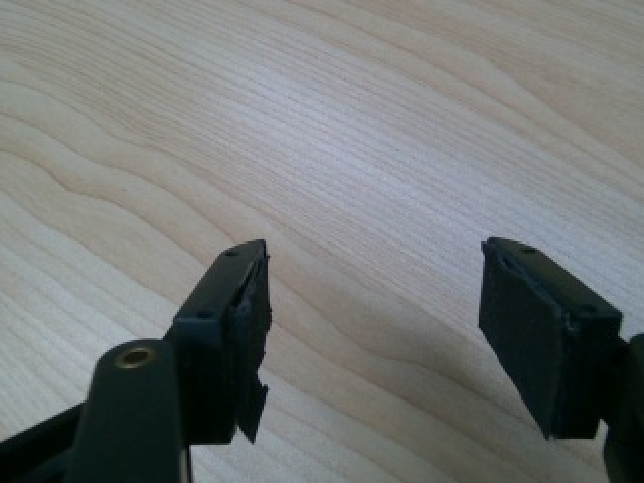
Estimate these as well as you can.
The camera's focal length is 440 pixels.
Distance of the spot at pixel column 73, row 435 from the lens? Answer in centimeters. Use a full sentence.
The z-distance from the camera to the spot at pixel column 73, row 435 is 7 cm.

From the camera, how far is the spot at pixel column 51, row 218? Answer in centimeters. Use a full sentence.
The distance between the lens and the spot at pixel column 51, row 218 is 17 cm.

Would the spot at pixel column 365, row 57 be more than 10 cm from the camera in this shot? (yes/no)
Yes

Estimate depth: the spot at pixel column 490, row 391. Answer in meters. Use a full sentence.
In this image, the depth of the spot at pixel column 490, row 391 is roughly 0.13 m.

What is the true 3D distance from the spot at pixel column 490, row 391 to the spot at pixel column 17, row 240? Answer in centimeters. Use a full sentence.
The estimated distance from the spot at pixel column 17, row 240 to the spot at pixel column 490, row 391 is 18 cm.

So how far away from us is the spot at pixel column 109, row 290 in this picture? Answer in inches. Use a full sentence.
The spot at pixel column 109, row 290 is at a depth of 6 in.

